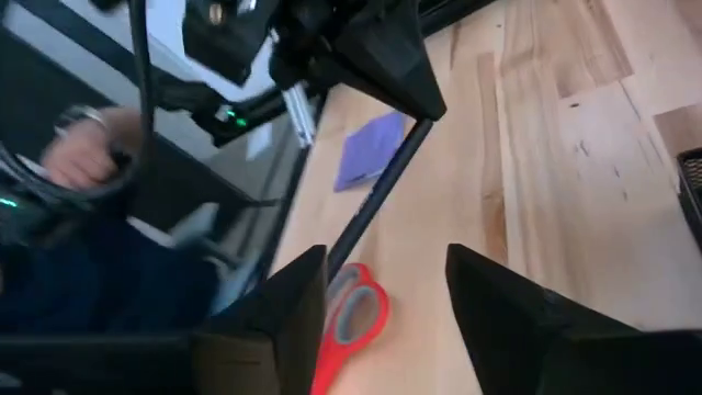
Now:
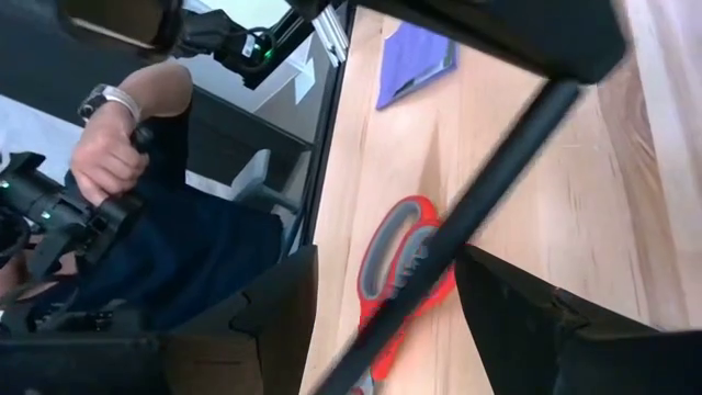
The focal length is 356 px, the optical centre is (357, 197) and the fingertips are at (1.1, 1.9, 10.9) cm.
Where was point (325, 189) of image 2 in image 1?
[281, 251]
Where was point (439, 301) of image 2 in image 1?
[374, 340]
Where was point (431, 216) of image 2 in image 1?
[369, 280]
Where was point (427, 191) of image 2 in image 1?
[365, 260]
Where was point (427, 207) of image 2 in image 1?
[365, 273]
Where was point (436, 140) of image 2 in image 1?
[376, 223]
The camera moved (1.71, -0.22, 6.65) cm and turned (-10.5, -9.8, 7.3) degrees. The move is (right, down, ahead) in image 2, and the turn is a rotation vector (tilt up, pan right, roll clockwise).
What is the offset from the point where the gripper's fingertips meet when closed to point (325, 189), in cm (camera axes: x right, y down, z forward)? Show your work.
Match in image 1: (281, 251)
Lens distortion: small
Without the rotation = (281, 251) rotated by (10.5, 9.8, -7.3) degrees = (347, 190)
Parallax in x = 347 - 325 = 22 px
Pixels from centre = 347 - 357 = -10 px
Depth = (focal length · move right - pixels from centre · move ahead) / parallax = (356 · 1.71 - (-10) · 6.65) / 22 = (608.76 - (-66.5)) / 22 = 675.26 / 22 = 30.7 cm
Right of the camera = (x - centre x) · depth / focal length = (325 - 357) · 30.7 / 356 = -2.8 cm
Down from the camera = (y - centre y) · depth / focal length = (189 - 197) · 30.7 / 356 = -0.7 cm
From the fingertips = (right, down, depth) - fingertips = (-2.8, -0.7, 30.7) - (1.1, 1.9, 10.9) = (-3.9, -2.6, 19.8) cm
Between the fingers? no
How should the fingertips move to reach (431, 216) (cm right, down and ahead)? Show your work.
Match in image 1: (369, 280)
Lens distortion: small
Without the rotation = (369, 280) rotated by (10.5, 9.8, -7.3) degrees = (436, 208)
Parallax in y = 208 - 216 = -8 px, too small to triangulate
Depth ≈ 19.7 cm
Right of the camera = (x - centre x) · depth / focal length = (431 - 357) · 19.7 / 356 = 4.1 cm
Down from the camera = (y - centre y) · depth / focal length = (216 - 197) · 19.7 / 356 = 1.1 cm
From the fingertips = (right, down, depth) - fingertips = (4.1, 1.1, 19.7) - (1.1, 1.9, 10.9) = (3.0, -0.8, 8.8) cm
Between the fingers? no
